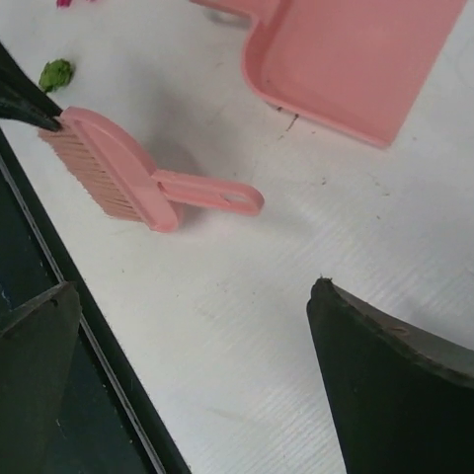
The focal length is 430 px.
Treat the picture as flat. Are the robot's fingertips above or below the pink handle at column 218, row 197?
Below
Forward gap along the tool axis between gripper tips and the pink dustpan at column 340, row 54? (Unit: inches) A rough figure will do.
9 in
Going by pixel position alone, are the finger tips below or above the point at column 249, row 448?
Above
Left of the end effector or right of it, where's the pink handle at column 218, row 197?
Right
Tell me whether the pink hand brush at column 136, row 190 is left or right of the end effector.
Left
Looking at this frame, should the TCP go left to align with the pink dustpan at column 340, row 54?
No
